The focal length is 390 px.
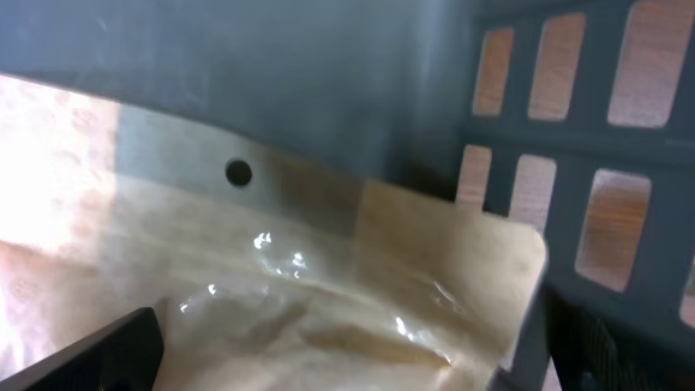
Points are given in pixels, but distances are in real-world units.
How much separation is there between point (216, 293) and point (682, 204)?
10.9 cm

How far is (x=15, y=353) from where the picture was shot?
10.2 centimetres

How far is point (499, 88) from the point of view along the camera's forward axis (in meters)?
0.116

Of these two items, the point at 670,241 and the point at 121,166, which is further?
the point at 121,166

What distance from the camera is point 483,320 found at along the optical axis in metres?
0.101

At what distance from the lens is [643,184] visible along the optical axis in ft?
0.260

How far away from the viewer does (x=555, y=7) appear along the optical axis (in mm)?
99

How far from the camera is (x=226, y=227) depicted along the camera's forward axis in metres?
0.110

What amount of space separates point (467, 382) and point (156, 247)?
9.1cm

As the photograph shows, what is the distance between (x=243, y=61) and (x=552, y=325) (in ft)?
0.371

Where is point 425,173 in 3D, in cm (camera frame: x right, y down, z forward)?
(2.7, -0.8, 13.6)

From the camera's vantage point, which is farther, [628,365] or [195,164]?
[195,164]

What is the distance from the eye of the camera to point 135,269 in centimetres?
10.5

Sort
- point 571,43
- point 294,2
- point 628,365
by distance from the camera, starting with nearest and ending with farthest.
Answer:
point 628,365
point 571,43
point 294,2

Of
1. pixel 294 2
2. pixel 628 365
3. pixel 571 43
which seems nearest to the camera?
pixel 628 365

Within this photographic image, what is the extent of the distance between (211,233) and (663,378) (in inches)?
4.04

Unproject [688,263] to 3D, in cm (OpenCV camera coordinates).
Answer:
(6.5, 1.3, 7.2)

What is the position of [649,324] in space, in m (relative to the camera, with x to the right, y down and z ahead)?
(0.062, 0.027, 0.078)

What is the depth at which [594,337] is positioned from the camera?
0.077 metres

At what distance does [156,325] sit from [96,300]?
0.021m

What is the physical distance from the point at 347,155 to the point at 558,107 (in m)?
0.063

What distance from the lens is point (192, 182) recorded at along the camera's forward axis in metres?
0.108

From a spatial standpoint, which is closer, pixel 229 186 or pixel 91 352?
pixel 91 352
